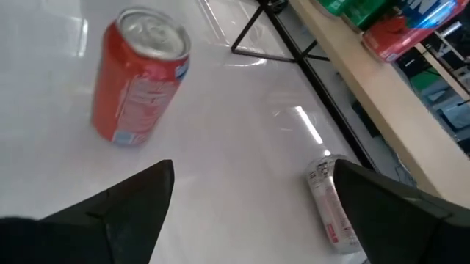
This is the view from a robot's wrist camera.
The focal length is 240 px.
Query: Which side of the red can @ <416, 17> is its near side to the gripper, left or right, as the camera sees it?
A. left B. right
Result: A
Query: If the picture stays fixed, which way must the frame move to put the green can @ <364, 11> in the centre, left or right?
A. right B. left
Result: A
